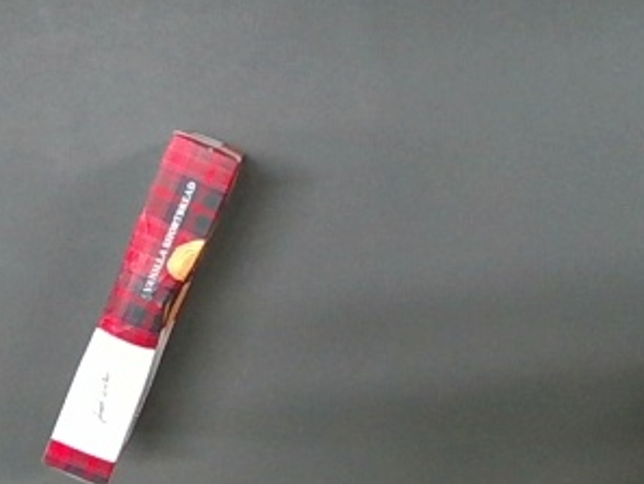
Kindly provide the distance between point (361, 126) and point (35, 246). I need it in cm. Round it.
23 cm
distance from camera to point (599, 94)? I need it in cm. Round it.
56 cm
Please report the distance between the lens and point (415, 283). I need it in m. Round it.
0.57 m
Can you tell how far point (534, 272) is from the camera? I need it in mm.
572 mm
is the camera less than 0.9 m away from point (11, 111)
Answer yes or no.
yes
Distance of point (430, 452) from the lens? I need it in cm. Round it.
58 cm
